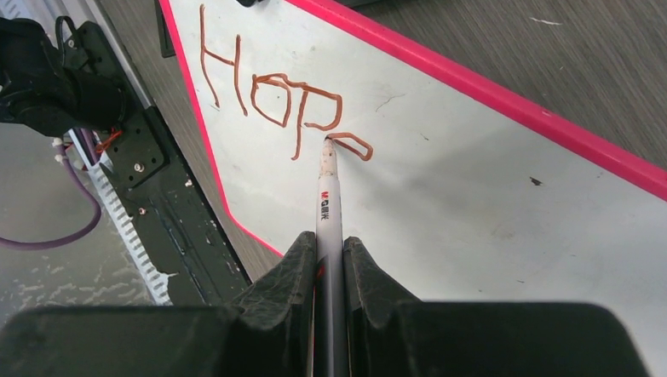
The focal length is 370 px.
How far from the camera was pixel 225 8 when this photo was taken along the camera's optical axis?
0.527 ft

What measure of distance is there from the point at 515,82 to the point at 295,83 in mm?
237

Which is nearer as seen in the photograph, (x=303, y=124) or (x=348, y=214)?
(x=303, y=124)

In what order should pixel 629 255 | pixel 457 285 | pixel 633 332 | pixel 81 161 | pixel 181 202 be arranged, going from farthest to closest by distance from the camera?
1. pixel 81 161
2. pixel 181 202
3. pixel 457 285
4. pixel 633 332
5. pixel 629 255

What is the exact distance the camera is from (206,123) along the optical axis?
0.252 metres

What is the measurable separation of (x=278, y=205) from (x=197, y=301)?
228mm

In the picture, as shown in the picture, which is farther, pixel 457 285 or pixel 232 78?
pixel 457 285

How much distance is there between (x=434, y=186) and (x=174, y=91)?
36.1 cm

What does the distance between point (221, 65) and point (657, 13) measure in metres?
0.336

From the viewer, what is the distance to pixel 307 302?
9.3 cm

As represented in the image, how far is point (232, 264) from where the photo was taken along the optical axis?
416 millimetres

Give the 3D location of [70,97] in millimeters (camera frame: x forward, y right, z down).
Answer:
(349, -248, -86)

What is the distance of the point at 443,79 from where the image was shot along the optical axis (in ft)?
0.404

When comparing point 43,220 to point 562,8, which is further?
point 43,220

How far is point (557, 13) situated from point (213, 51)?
0.287 meters

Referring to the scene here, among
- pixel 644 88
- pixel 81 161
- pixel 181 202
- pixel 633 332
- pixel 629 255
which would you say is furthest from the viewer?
pixel 81 161

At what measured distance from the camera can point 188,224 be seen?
42.9 centimetres

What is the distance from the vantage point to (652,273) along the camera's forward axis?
13.6cm

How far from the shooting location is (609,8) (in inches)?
11.69

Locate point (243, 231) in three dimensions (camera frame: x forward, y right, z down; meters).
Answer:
(0.409, -0.100, 0.048)

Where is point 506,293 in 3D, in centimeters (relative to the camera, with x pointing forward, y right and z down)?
(19.5, 9.3, 5.6)

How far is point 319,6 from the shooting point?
129 mm

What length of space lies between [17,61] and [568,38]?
18.20 inches
